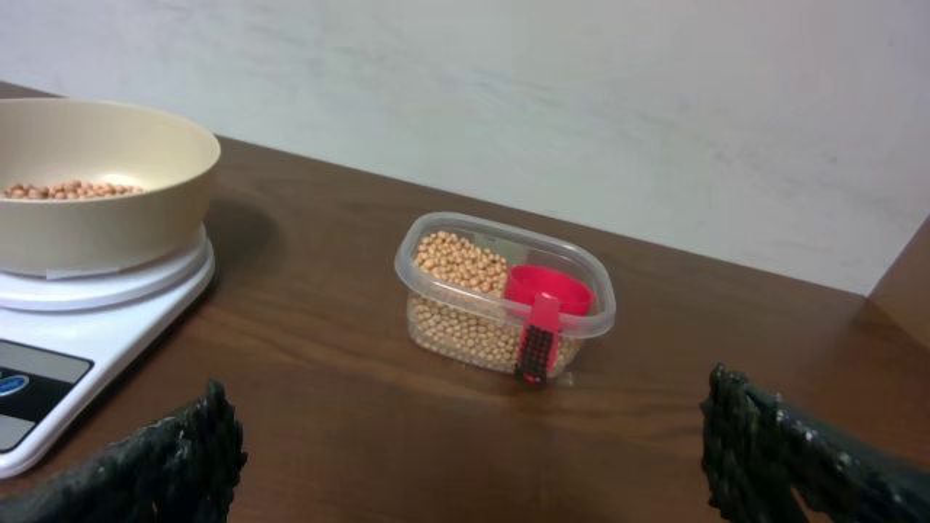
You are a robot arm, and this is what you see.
in-plane offset from the gripper's centerline to the bowl at [102, 143] ... left: 276 mm; up: 4 mm
the small white digital scale at [79, 321] distance from fingertips ... 291 mm
measured depth of the bowl at [102, 143] ... 357 mm
left or right from the gripper to the scoop at [528, 285] ... right
the scoop at [528, 285] observed depth ... 364 mm
